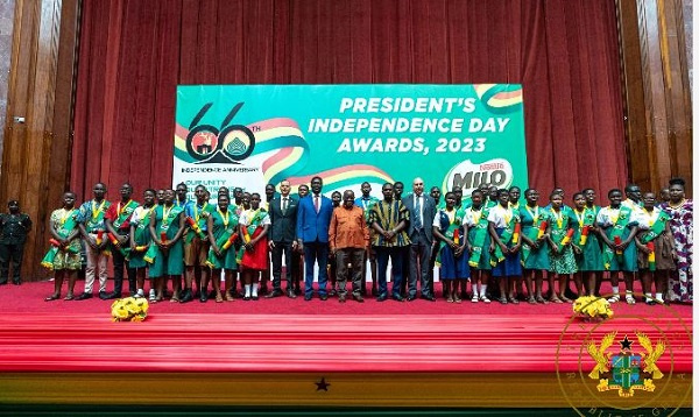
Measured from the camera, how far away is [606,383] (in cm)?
287

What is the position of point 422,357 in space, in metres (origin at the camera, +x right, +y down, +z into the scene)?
(0.49, 1.00, 3.17)

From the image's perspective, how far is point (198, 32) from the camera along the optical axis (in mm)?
8375

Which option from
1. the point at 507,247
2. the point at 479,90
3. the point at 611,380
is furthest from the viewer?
the point at 479,90

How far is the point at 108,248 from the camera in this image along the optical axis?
504 cm

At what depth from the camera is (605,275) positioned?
7430 millimetres

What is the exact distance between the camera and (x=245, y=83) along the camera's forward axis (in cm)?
823

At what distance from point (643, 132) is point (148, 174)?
8358 millimetres

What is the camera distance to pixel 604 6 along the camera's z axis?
832cm

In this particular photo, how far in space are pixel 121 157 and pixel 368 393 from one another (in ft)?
22.1

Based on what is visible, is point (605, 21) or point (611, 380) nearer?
point (611, 380)

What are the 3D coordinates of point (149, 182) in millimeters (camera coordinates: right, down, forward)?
(-3432, -450, 8055)

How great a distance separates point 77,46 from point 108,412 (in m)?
7.57

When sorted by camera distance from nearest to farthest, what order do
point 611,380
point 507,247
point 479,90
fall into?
1. point 611,380
2. point 507,247
3. point 479,90

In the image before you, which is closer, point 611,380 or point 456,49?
point 611,380

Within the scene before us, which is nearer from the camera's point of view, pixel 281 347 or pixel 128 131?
pixel 281 347

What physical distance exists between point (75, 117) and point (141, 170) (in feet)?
5.10

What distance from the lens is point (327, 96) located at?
8.02 m

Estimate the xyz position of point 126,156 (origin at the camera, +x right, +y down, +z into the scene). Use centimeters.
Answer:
(-383, -89, 805)

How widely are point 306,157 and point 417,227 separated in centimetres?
333

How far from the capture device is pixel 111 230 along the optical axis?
4941 millimetres

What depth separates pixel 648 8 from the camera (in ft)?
25.5

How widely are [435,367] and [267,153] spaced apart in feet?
18.0
